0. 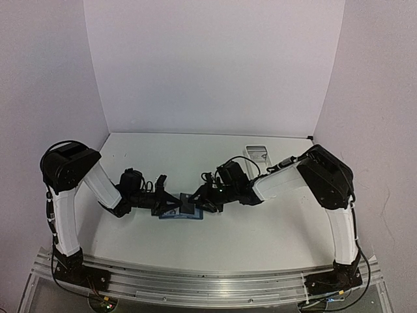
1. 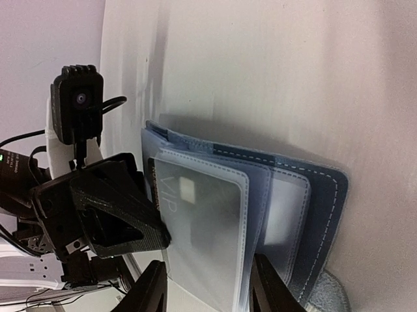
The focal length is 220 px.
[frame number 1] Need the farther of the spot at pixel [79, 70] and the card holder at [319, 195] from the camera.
the spot at pixel [79, 70]
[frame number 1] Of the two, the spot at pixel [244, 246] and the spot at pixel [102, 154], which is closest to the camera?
the spot at pixel [244, 246]
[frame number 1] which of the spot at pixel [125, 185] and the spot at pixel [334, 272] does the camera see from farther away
the spot at pixel [125, 185]
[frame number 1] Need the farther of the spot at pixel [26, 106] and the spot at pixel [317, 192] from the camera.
the spot at pixel [26, 106]
